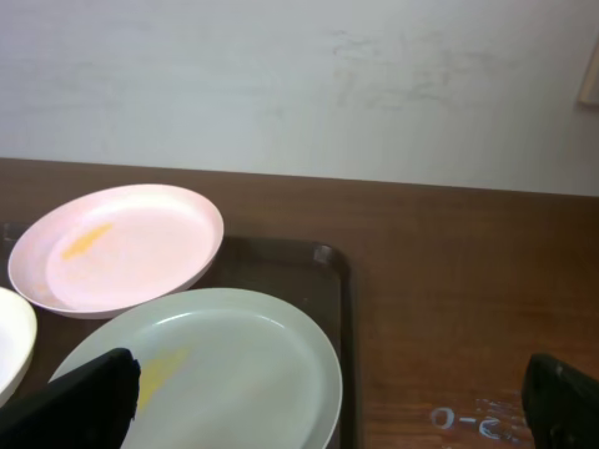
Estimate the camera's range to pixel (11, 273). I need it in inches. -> The depth is 14.2 inches.
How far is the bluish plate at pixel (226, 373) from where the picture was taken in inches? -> Maybe 11.7 inches.
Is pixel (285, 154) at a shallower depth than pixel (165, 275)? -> No.
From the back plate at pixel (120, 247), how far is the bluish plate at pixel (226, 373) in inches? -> My estimate is 8.0 inches.
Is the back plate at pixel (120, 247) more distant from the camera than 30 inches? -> No.
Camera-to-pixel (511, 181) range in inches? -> It's about 24.1 inches away.
